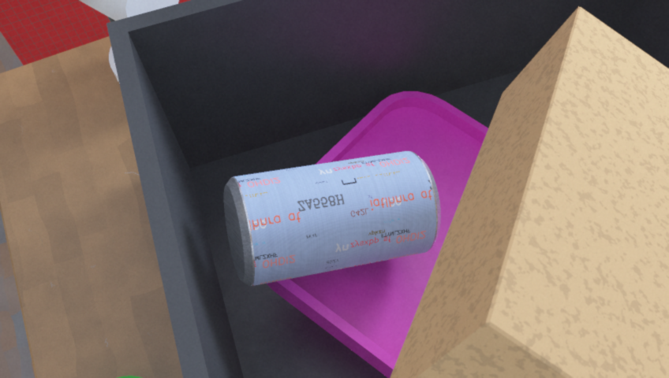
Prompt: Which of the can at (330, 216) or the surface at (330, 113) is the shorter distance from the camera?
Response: can at (330, 216)

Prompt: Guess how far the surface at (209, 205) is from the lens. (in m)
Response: 0.578

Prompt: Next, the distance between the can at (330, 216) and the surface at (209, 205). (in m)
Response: 0.188

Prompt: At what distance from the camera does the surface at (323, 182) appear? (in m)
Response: 0.425

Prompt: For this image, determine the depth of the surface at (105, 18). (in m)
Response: 0.944

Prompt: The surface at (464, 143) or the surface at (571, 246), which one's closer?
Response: surface at (571, 246)

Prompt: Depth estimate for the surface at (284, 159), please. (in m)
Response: 0.595

